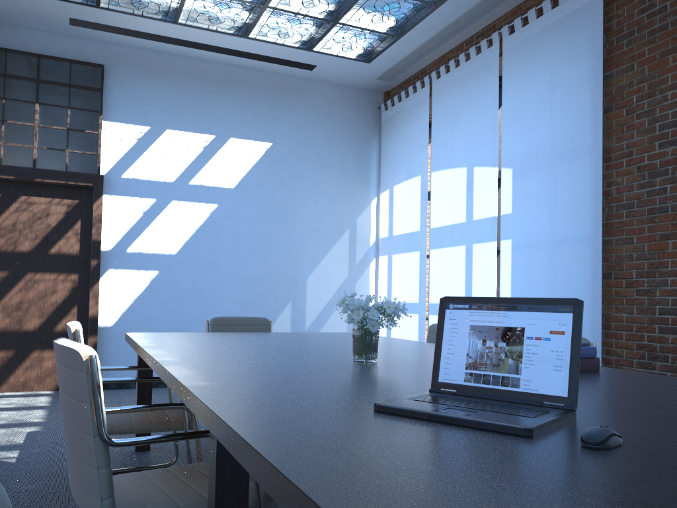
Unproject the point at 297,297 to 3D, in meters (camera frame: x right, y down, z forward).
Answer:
(-0.53, 0.26, 7.63)

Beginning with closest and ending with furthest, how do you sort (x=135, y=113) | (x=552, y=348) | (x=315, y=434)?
(x=315, y=434) → (x=552, y=348) → (x=135, y=113)

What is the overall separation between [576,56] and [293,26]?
118 inches

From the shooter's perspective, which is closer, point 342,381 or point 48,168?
point 342,381

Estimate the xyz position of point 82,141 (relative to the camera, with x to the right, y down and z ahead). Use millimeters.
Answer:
(-2887, -1534, 6602)

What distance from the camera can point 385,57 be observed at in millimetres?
7022

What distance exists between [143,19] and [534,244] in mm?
4636

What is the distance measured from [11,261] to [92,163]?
4.55ft

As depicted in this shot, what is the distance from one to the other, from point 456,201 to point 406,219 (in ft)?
3.54

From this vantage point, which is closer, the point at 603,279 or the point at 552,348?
the point at 552,348

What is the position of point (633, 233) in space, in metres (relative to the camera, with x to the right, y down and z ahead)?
(2.21, -0.33, 4.39)

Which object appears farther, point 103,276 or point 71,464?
point 103,276

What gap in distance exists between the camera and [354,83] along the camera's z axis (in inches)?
311

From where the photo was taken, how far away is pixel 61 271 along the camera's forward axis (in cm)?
657

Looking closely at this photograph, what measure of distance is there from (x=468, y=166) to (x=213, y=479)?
5.13 metres

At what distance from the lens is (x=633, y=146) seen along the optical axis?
4426 millimetres

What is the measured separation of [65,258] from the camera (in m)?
6.59

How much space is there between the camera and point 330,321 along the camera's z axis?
25.6 feet

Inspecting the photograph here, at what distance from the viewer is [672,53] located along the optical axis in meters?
4.15

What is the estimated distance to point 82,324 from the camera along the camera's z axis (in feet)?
21.8

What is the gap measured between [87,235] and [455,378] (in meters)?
6.08

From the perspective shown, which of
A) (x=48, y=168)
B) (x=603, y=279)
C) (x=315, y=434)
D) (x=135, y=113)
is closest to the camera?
(x=315, y=434)

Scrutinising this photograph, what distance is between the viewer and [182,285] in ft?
23.1
